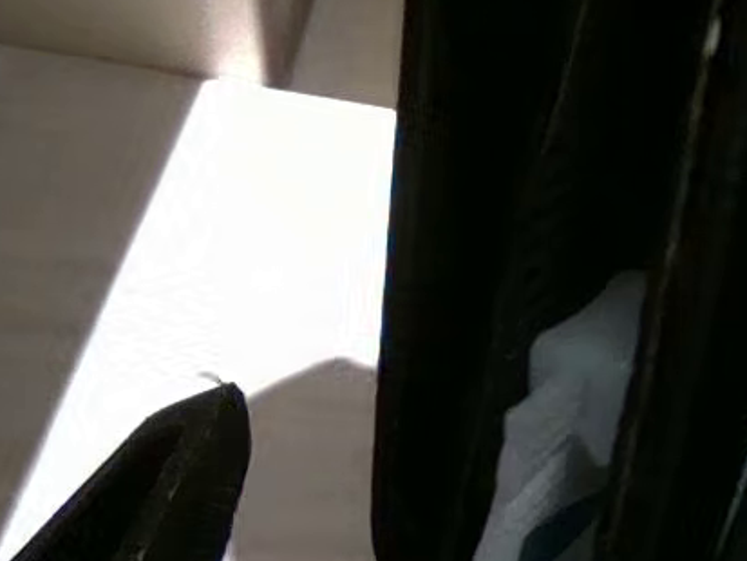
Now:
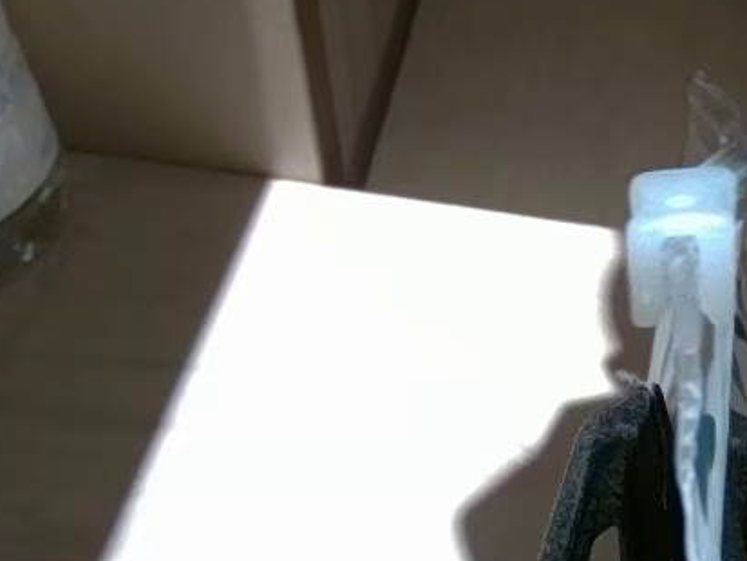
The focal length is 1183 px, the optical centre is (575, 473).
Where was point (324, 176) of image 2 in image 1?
[261, 75]
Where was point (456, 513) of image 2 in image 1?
hidden
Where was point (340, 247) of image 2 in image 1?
[285, 151]
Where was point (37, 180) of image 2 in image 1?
out of view
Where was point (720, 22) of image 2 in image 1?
out of view
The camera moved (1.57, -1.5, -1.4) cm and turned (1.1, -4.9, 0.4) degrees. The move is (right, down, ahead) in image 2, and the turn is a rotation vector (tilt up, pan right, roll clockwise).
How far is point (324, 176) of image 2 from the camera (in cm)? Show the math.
In image 1: (261, 75)
Lens distortion: small
Without the rotation = (261, 75) rotated by (-1.1, 4.9, -0.4) degrees = (366, 109)
Shift in y = 109 - 176 = -67 px
Pixels from centre = 109 - 473 = -364 px
Depth = (focal length · move down - pixels from centre · move ahead) / shift = (1183 · (-1.5) - (-364) · (-1.4)) / (-67) = (-1774.5 - 509.6) / (-67) = -2284.1 / (-67) = 34.1 cm
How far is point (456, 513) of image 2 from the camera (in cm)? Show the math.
In image 1: hidden, so can't triangulate
Depth by eye ≈ 29.0 cm
